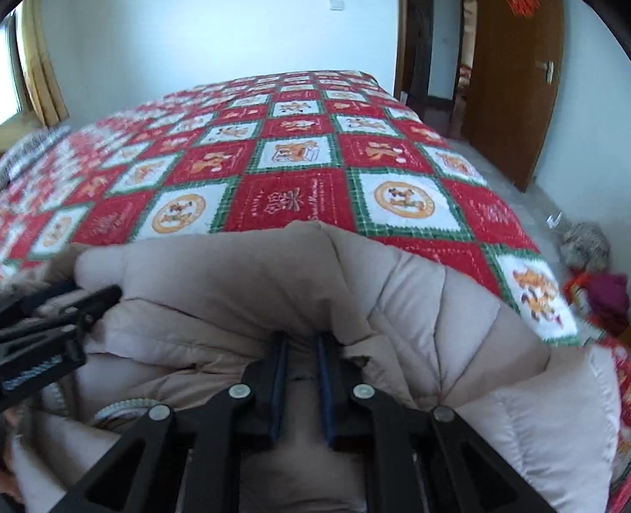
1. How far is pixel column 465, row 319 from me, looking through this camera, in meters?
About 0.093 meters.
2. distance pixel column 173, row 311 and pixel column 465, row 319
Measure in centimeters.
About 12.4 centimeters.
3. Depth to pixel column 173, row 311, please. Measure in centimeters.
About 10.0 centimeters.
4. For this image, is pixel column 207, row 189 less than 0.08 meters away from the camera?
No.
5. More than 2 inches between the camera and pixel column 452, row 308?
Yes.
